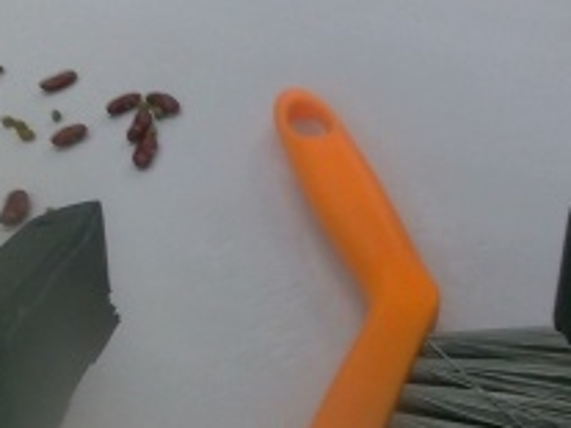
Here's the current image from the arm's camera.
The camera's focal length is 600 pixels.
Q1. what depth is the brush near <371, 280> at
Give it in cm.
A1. 17.8 cm.

